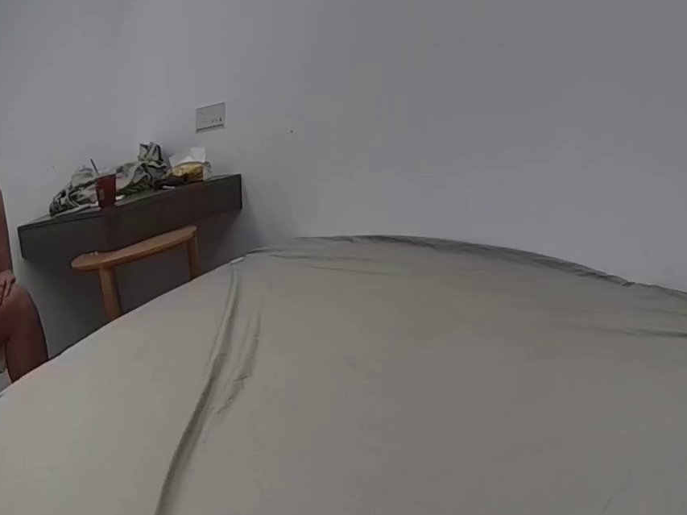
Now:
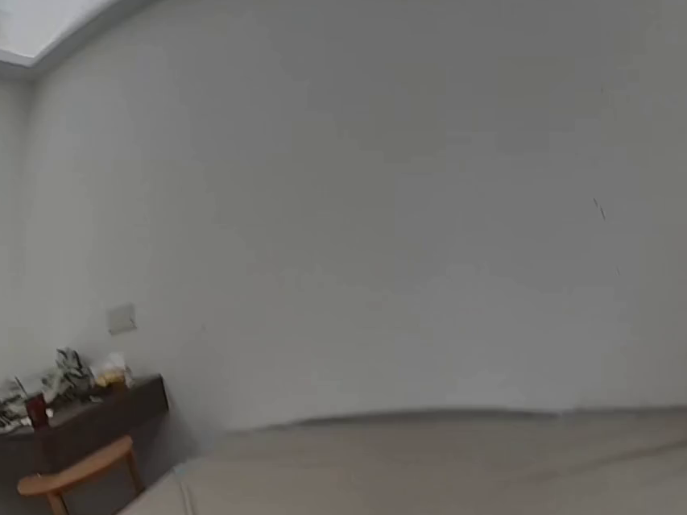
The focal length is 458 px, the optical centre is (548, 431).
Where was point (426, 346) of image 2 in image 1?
[514, 184]
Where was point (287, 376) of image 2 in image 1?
[366, 190]
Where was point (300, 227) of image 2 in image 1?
[408, 46]
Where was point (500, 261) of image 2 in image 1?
[611, 114]
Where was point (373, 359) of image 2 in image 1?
[457, 187]
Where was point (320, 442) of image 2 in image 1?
[384, 256]
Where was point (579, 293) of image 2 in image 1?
[686, 167]
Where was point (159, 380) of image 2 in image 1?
[237, 178]
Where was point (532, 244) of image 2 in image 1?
[648, 105]
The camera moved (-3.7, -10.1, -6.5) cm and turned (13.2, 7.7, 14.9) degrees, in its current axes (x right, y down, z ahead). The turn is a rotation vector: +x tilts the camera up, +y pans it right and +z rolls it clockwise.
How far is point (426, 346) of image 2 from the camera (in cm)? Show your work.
In image 1: (514, 184)
Lens distortion: too large to triangulate
Estimated depth ≈ 139.7 cm
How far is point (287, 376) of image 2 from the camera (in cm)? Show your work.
In image 1: (366, 190)
Lens distortion: too large to triangulate
Estimated depth ≈ 138.8 cm
